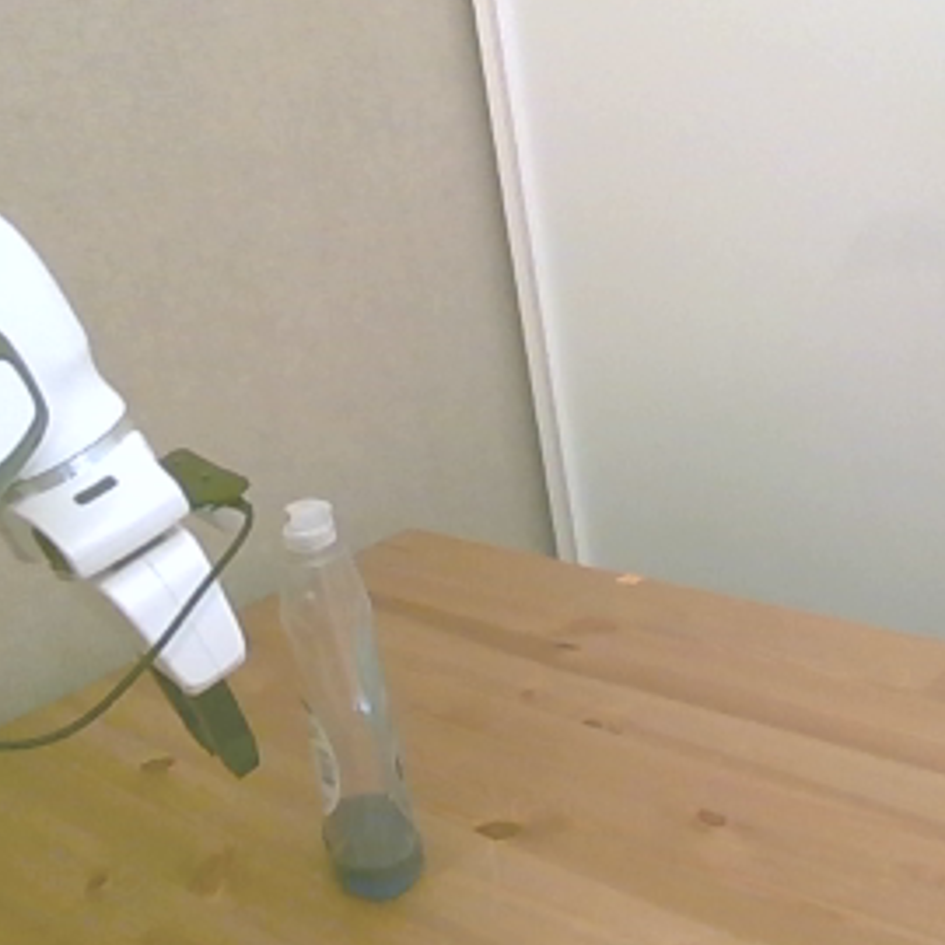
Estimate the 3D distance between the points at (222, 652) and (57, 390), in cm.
15.4
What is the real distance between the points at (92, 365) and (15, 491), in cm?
7.3
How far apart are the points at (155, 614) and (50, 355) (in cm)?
13.8
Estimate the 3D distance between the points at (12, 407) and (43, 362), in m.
0.047
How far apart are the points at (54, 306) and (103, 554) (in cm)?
12.8
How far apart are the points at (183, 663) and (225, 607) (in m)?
0.033
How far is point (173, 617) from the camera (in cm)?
67.5
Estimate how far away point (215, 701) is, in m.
0.760
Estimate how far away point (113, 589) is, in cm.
66.5
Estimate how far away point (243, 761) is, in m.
0.783
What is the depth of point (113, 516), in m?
0.667
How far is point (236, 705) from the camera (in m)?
0.769
